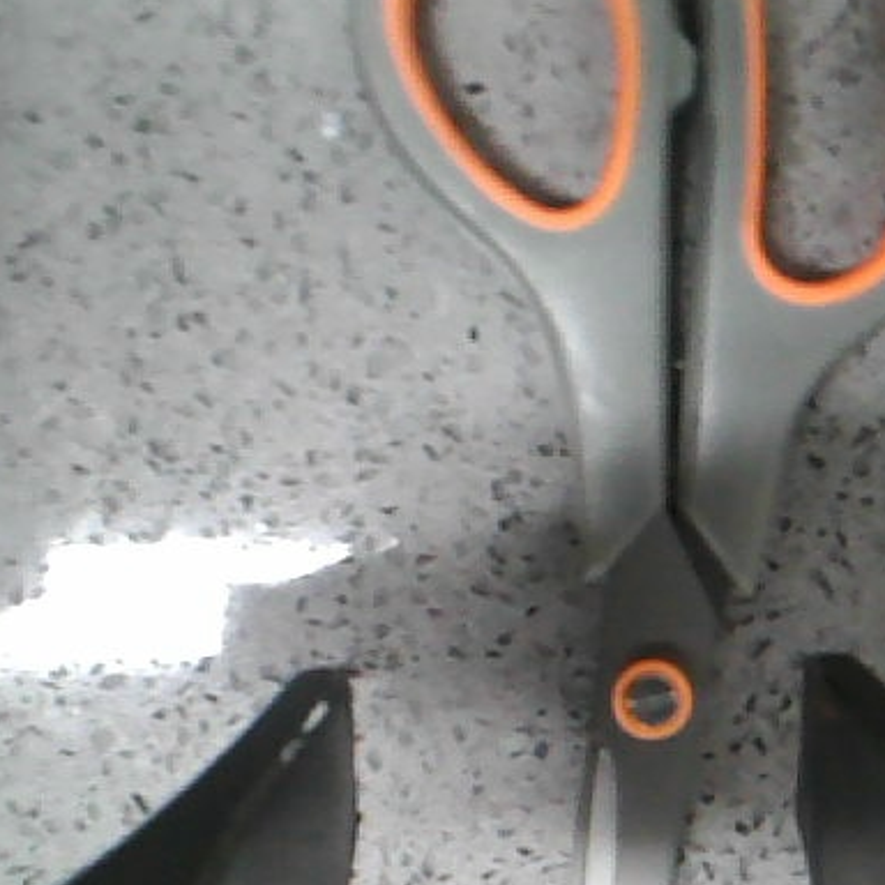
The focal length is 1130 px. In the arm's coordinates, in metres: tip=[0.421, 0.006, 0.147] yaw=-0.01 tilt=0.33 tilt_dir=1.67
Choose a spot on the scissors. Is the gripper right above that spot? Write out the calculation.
Scissors: pixel (692, 356)
Going straight down, the gripper lands at: (589, 667)
Gap right in the picture ≈ 0.015 m
Gap up in the picture ≈ 0.041 m
Picture right, in the arm's axes = (cos(yaw), sin(yaw)) = (cos(-0.01), sin(-0.01)) = (1.000, -0.010)
Picture up, in the arm's axes = (-sin(yaw), cos(yaw)) = (0.010, 1.000)
Move = gap right × picture right + gap up × picture up = 0.015 × (1.000, -0.010) + 0.041 × (0.010, 1.000) = (0.015, 0.041) m
Target = tip + move = (0.421, 0.006) + (0.015, 0.041) = (0.436, 0.047) m
Distance to move = √(0.015² + 0.041²) = 0.044 m
Lined up (within 0.02 m)? 0.044 ≥ 0.02, so no
